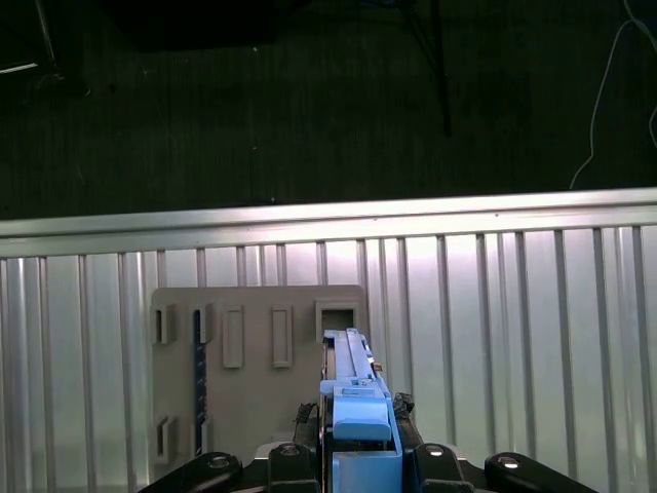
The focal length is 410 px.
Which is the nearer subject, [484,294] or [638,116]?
[484,294]

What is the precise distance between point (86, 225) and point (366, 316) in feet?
0.96

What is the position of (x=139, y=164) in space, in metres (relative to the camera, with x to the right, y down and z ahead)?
(-0.575, -0.261, 1.223)

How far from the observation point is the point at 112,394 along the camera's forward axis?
397mm

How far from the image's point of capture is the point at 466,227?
405 mm

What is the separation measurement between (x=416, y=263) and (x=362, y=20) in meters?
1.10

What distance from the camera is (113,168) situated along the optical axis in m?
1.22

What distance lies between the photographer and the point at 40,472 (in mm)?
395

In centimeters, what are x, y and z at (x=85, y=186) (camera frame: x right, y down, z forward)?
(-73.8, -19.6, 122.1)

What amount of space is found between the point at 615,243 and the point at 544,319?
0.11m

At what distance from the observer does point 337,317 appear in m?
0.39

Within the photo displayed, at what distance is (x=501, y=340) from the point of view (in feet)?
1.32

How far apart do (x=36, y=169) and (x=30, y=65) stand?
0.30 metres

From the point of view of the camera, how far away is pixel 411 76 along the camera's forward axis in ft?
4.05

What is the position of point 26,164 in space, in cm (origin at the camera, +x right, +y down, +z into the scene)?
(-92.0, -26.2, 122.0)

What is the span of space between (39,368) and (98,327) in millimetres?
71

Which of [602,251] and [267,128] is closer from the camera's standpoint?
[602,251]

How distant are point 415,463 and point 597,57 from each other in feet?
5.12

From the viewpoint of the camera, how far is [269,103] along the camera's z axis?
1228 millimetres

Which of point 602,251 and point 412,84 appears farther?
point 412,84

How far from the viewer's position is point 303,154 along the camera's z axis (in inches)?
48.29
